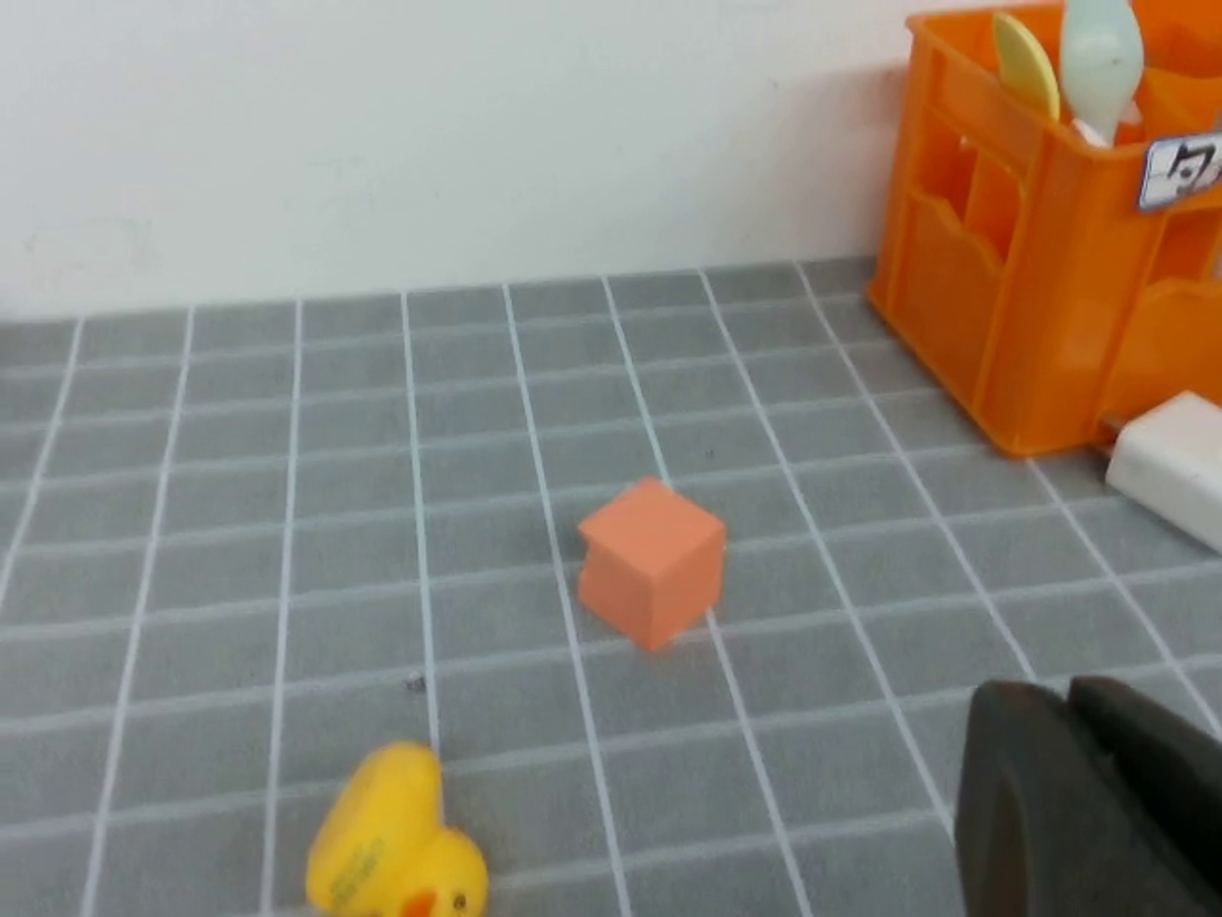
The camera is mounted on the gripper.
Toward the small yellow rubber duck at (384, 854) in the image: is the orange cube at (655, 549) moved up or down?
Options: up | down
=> down
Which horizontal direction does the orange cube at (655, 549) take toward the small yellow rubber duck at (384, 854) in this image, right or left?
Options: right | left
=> left
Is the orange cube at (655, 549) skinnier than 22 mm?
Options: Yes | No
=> No
